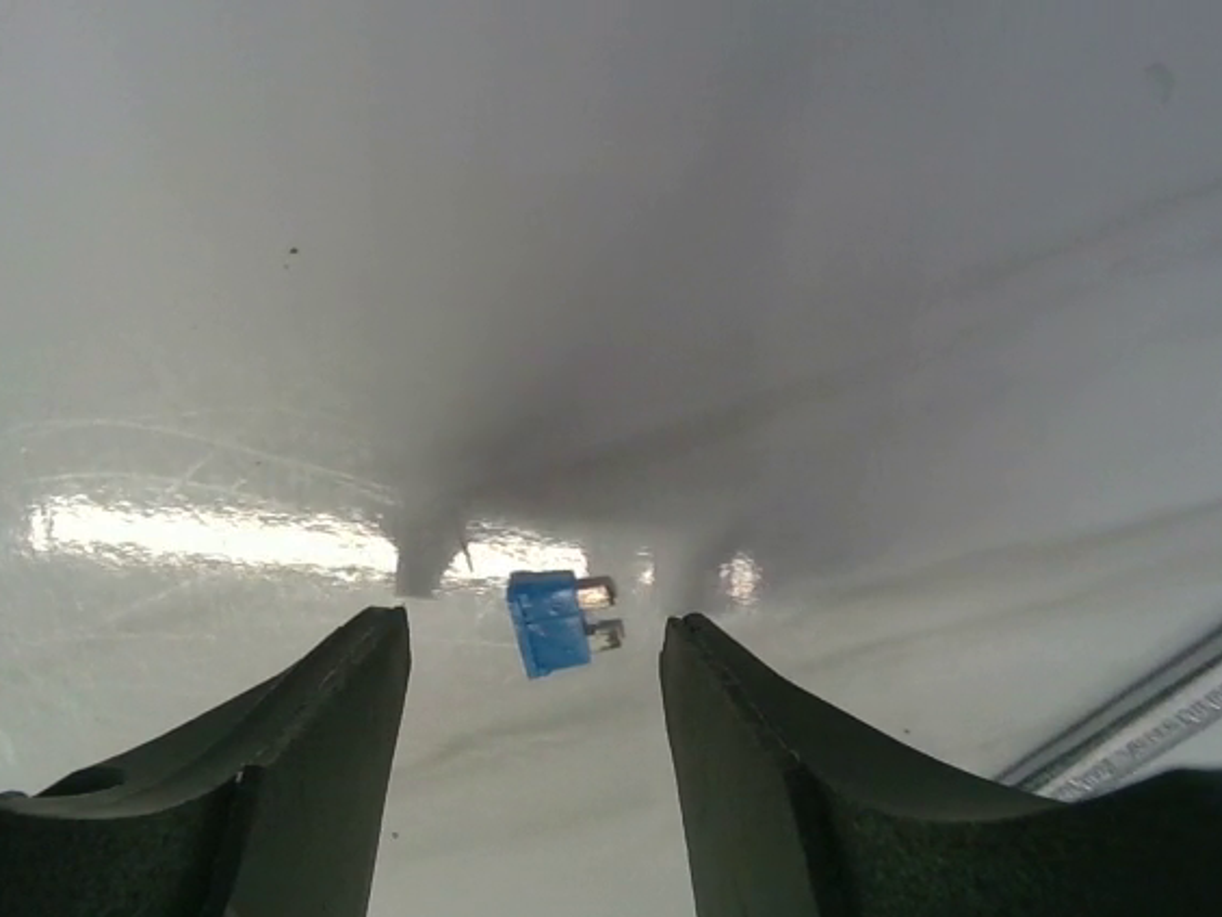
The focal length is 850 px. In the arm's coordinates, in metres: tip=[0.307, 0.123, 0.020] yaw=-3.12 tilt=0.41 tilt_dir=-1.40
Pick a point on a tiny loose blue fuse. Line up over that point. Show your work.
Tiny loose blue fuse: at (555, 621)
Going straight down, the gripper lands at: (521, 605)
Gap right in the picture ~ 0.006 m
Gap up in the picture ~ -0.002 m
Picture right, in the arm's axes = (cos(yaw), sin(yaw)) = (cos(-3.12), sin(-3.12)) = (-1.000, -0.022)
Picture up, in the arm's axes = (-sin(yaw), cos(yaw)) = (0.022, -1.000)
Move = gap right * picture right + gap up * picture up = 0.006 * (-1.000, -0.022) + (-0.002) * (0.022, -1.000) = (-0.006, 0.002) m
New position = tip + move = (0.307, 0.123) + (-0.006, 0.002) = (0.301, 0.125) m
Length of the move = sqrt((-0.006)**2 + 0.002**2) = 0.006 m
Already lined up (within 0.02 m)? 0.006 < 0.02, so yes
